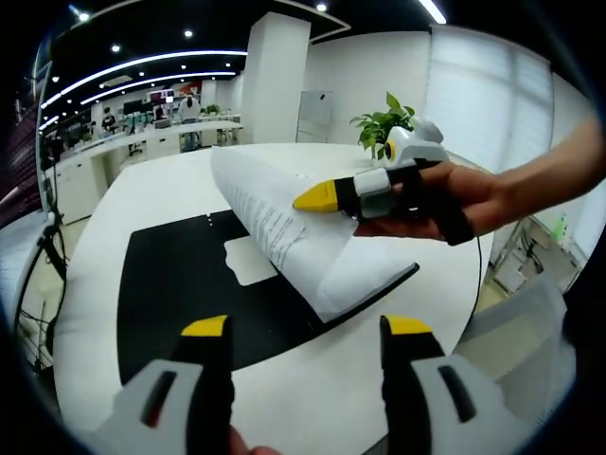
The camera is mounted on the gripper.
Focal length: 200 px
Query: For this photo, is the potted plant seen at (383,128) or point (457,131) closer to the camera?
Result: the potted plant seen at (383,128)
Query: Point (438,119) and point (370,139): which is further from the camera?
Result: point (438,119)
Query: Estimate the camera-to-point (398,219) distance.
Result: roughly 19.0 cm
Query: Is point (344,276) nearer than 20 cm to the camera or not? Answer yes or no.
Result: no
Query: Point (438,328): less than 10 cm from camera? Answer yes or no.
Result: no
